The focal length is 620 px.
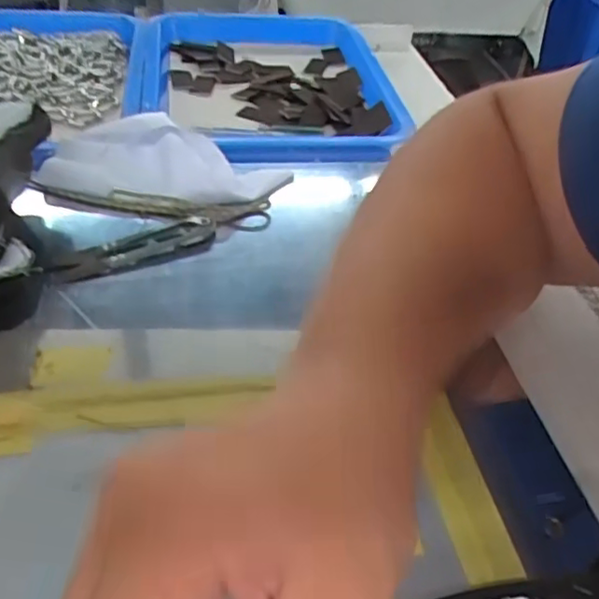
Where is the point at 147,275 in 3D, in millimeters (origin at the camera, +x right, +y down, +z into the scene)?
(-89, -14, 362)

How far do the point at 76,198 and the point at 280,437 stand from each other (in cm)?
29.5

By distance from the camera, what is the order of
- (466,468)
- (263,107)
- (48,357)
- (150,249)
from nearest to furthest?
(466,468) → (48,357) → (150,249) → (263,107)

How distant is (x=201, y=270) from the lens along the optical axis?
0.367 metres

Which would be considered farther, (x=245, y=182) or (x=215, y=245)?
(x=245, y=182)

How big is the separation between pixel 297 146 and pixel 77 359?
263 mm

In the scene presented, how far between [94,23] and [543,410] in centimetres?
56.7

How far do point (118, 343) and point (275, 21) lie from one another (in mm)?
469

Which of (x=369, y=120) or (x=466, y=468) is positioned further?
(x=369, y=120)

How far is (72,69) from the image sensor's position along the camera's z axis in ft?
1.885

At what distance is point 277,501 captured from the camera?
0.160m

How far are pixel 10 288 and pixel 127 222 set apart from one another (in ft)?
0.304

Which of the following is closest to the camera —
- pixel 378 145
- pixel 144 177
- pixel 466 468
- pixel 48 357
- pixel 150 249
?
pixel 466 468

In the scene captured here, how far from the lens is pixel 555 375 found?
0.366m

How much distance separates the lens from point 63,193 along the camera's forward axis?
1.367ft

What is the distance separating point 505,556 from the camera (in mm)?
255

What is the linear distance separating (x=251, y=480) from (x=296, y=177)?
12.64 inches

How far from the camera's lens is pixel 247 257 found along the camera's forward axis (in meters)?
0.382

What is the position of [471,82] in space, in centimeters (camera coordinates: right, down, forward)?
(67.9, -85.6, 246.5)

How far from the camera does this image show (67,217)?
0.411 metres

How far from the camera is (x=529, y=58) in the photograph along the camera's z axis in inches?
83.61

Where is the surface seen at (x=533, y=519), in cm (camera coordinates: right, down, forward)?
(10.3, 9.7, 27.2)

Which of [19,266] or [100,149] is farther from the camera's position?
[100,149]
